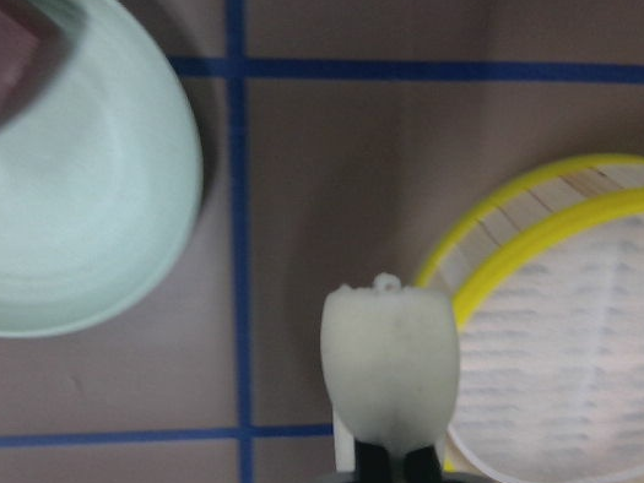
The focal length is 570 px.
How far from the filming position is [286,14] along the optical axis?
277mm

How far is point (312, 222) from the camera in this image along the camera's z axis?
0.323m

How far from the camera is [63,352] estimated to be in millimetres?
350

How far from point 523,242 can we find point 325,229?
0.361 ft

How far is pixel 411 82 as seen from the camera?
29.4 centimetres

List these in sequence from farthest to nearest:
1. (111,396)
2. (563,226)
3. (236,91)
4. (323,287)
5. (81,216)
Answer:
(111,396), (323,287), (81,216), (236,91), (563,226)

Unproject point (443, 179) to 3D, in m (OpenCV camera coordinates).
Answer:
(0.068, -0.035, 0.317)

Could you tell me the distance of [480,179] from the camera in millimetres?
318

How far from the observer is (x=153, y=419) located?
1.230 ft

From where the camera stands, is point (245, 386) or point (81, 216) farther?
point (245, 386)

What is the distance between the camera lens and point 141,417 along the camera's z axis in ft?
1.225

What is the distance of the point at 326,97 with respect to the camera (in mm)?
295

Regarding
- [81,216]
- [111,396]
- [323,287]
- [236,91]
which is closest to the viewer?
[236,91]

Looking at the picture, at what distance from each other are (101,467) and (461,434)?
0.241 metres

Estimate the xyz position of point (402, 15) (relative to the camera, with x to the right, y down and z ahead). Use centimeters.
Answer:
(4.0, -11.2, 28.0)

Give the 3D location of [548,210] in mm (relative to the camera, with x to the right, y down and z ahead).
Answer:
(114, -16, 282)

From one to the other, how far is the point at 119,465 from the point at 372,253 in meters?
0.227

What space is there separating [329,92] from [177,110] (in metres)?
0.077

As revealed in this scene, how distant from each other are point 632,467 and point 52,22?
40.1 cm

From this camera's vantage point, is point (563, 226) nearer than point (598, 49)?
Yes

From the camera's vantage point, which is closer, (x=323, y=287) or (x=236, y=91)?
(x=236, y=91)

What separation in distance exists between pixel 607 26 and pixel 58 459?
42.3 centimetres

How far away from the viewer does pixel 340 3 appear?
27.6 cm
